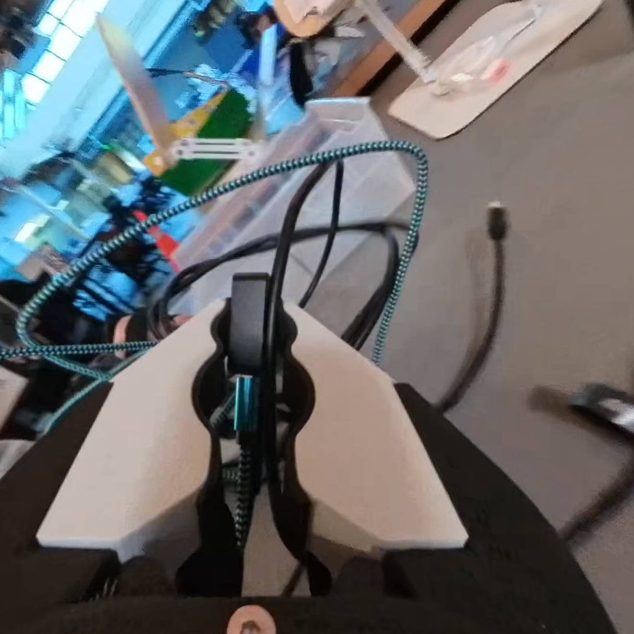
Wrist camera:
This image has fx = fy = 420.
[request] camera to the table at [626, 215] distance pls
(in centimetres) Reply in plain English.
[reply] The table at [626, 215] has a depth from the camera of 27.1 centimetres.
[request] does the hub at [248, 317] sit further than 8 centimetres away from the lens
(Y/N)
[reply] Y
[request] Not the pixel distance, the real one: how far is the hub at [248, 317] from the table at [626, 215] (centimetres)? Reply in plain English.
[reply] The Euclidean distance from the hub at [248, 317] to the table at [626, 215] measures 24.9 centimetres.
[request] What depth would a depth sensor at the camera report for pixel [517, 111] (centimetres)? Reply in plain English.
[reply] The distance from the camera to pixel [517, 111] is 41.9 centimetres.
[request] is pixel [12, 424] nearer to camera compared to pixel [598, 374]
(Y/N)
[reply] N
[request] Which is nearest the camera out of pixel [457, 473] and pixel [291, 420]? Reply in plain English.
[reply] Between pixel [457, 473] and pixel [291, 420], the lens is nearest to pixel [457, 473].
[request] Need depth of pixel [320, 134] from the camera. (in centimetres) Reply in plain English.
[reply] Pixel [320, 134] lies at roughly 58.7 centimetres from the camera.
